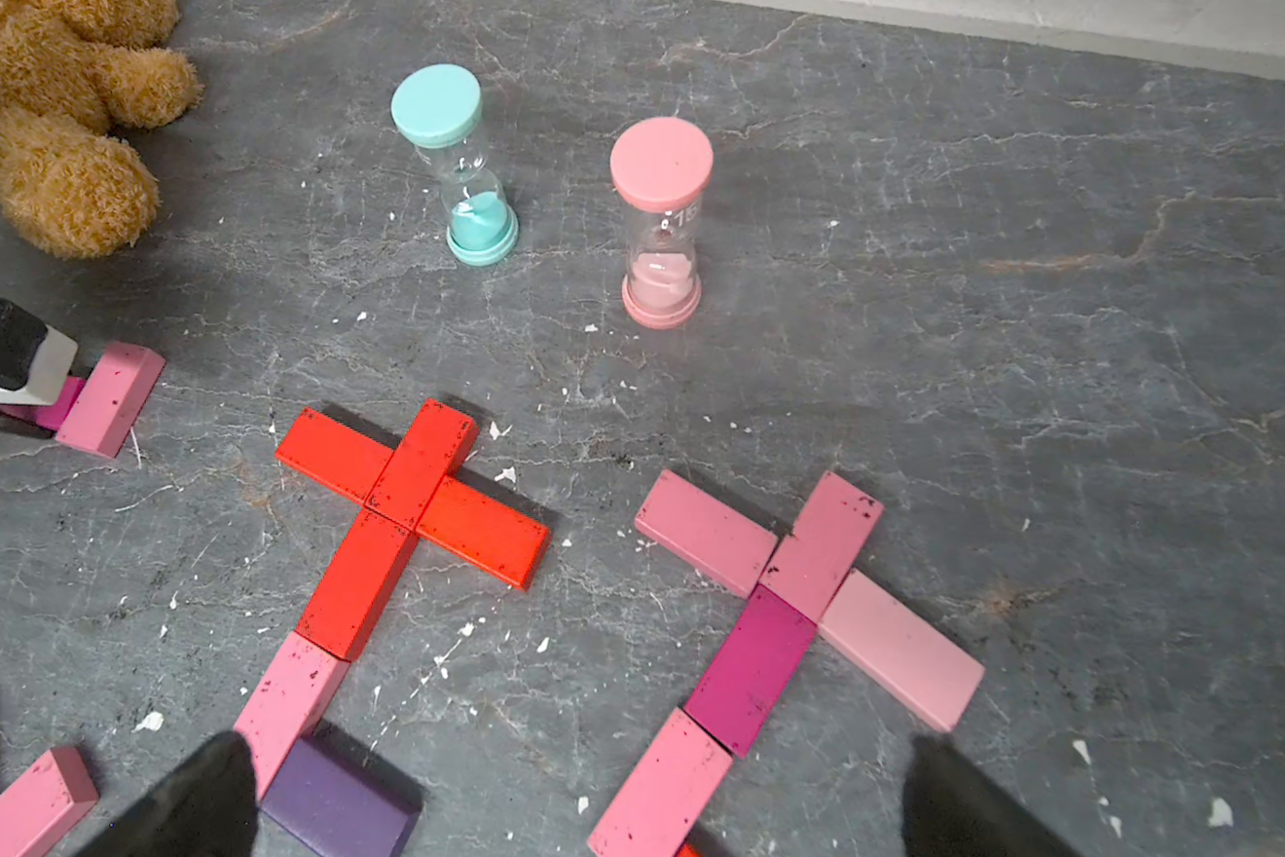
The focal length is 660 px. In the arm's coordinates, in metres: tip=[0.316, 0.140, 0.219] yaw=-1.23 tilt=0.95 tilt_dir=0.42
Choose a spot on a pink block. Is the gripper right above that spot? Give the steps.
Pink block: pixel (15, 832)
Going straight down, the gripper lands at: (638, 761)
Gap right in the image ≈ -0.270 m
Gap up in the image ≈ -0.029 m
Image right, in the arm's axes = (cos(yaw), sin(yaw)) = (cos(-1.23), sin(-1.23)) = (0.334, -0.942)
Image up, in the arm's axes = (-sin(yaw), cos(yaw)) = (0.942, 0.334)
Move = gap right × image right + gap up × image up = -0.270 × (0.334, -0.942) + (-0.029) × (0.942, 0.334) = (-0.117, 0.245) m
Goal = tip + move = (0.316, 0.140) + (-0.117, 0.245) = (0.199, 0.385) m
Distance to move = √((-0.117)² + 0.245²) = 0.272 m
Lined up (within 0.02 m)? 0.272 ≥ 0.02, so no
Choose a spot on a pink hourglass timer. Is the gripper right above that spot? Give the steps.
Pink hourglass timer: pixel (657, 158)
Going straight down, the gripper lands at: (638, 761)
Gap right in the image ≈ 0.017 m
Gap up in the image ≈ 0.215 m
Image right, in the arm's axes = (cos(yaw), sin(yaw)) = (cos(-1.23), sin(-1.23)) = (0.334, -0.942)
Image up, in the arm's axes = (-sin(yaw), cos(yaw)) = (0.942, 0.334)
Move = gap right × image right + gap up × image up = 0.017 × (0.334, -0.942) + 0.215 × (0.942, 0.334) = (0.208, 0.056) m
Goal = tip + move = (0.316, 0.140) + (0.208, 0.056) = (0.524, 0.196) m
Distance to move = √(0.208² + 0.056²) = 0.215 m
Lined up (within 0.02 m)? 0.215 ≥ 0.02, so no
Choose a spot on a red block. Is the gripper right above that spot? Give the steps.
Red block: pixel (352, 592)
Going straight down, the gripper lands at: (638, 761)
Gap right in the image ≈ -0.130 m
Gap up in the image ≈ 0.063 m
Image right, in the arm's axes = (cos(yaw), sin(yaw)) = (cos(-1.23), sin(-1.23)) = (0.334, -0.942)
Image up, in the arm's axes = (-sin(yaw), cos(yaw)) = (0.942, 0.334)
Move = gap right × image right + gap up × image up = -0.130 × (0.334, -0.942) + 0.063 × (0.942, 0.334) = (0.016, 0.144) m
Goal = tip + move = (0.316, 0.140) + (0.016, 0.144) = (0.332, 0.284) m
Distance to move = √(0.016² + 0.144²) = 0.145 m
Lined up (within 0.02 m)? 0.145 ≥ 0.02, so no
